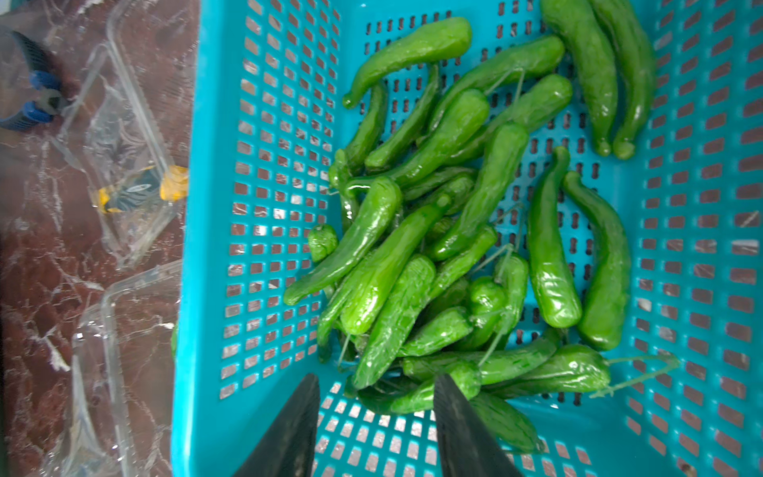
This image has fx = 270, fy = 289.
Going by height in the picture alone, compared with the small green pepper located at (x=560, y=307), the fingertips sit lower.
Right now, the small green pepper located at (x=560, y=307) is 12.1 cm from the gripper tips.
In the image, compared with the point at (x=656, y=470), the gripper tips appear higher.
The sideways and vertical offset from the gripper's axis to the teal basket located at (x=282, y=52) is 6.1 cm to the left and 10.8 cm up.
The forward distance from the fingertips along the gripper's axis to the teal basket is 13.7 cm.
